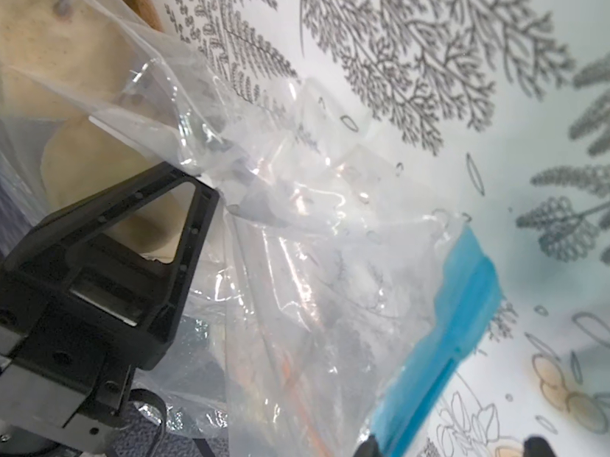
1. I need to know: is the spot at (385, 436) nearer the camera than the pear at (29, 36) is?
Yes
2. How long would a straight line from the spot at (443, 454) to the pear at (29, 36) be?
22.0 cm
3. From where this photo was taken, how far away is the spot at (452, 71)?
7.7 cm
